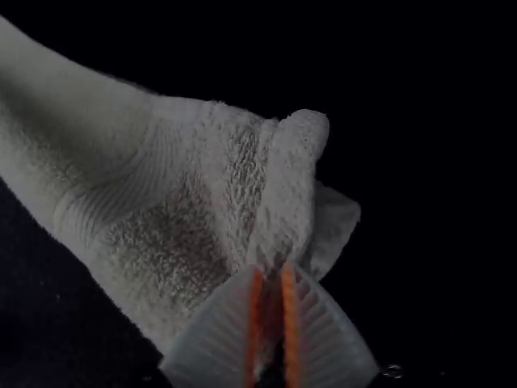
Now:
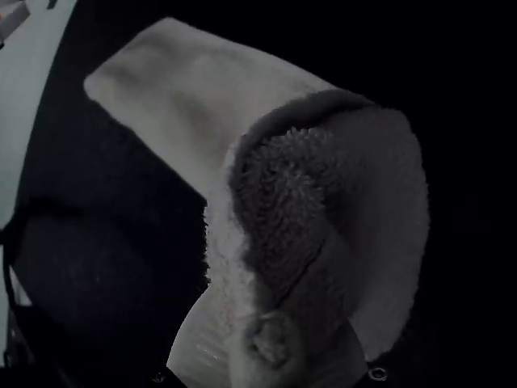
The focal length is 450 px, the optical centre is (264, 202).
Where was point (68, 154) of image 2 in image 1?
out of view
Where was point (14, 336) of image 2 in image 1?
out of view
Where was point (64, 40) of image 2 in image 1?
out of view
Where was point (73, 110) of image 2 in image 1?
out of view
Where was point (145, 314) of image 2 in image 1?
out of view
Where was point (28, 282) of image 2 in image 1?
out of view
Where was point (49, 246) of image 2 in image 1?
out of view
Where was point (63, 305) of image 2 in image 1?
out of view
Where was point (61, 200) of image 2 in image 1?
out of view
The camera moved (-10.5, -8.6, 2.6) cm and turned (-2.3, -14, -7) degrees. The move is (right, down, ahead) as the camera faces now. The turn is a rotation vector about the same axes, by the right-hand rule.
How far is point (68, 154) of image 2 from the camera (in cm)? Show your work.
In image 1: out of view, so can't triangulate
Estimated depth ≈ 45.5 cm
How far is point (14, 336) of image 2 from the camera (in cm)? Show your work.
In image 1: out of view, so can't triangulate
Estimated depth ≈ 44.4 cm
